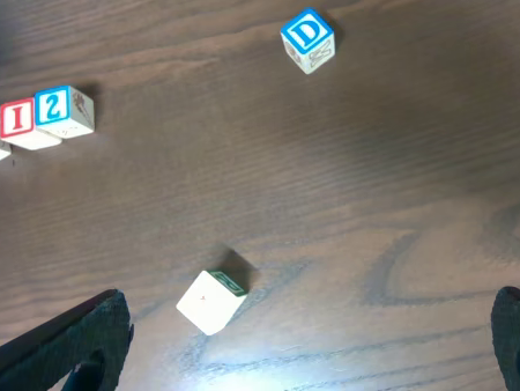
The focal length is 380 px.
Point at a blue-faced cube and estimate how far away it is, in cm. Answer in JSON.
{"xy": [66, 113], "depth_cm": 28.4}
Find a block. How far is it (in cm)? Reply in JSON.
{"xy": [306, 32], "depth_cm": 27.6}
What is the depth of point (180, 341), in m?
0.270
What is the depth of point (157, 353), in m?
0.270
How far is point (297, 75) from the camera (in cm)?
30.2
